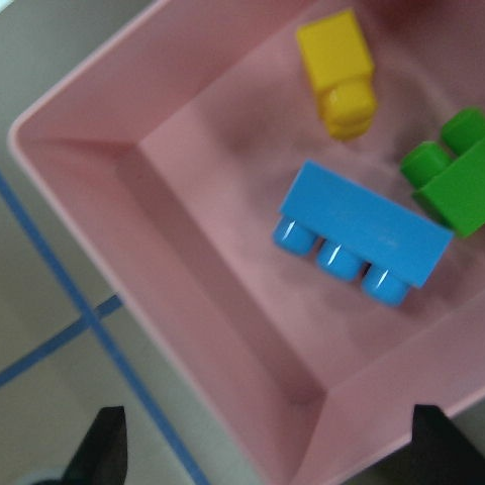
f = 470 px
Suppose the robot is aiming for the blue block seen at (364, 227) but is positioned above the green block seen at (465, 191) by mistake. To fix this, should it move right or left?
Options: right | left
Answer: left
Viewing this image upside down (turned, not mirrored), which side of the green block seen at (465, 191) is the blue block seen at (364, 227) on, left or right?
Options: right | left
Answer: right
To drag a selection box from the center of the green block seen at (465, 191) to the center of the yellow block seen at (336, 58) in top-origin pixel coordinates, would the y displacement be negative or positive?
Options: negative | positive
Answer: negative
